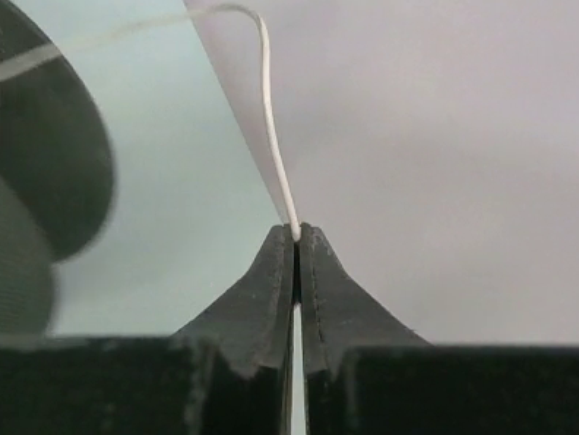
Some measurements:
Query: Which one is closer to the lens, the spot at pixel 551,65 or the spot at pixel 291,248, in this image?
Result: spot at pixel 291,248
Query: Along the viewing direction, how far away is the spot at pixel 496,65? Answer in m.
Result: 0.459
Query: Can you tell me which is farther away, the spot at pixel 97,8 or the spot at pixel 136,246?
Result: spot at pixel 97,8
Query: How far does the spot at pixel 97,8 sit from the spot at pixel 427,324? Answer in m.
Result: 0.468
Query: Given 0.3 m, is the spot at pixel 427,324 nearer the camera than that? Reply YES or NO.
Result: NO
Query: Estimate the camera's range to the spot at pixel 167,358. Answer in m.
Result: 0.035
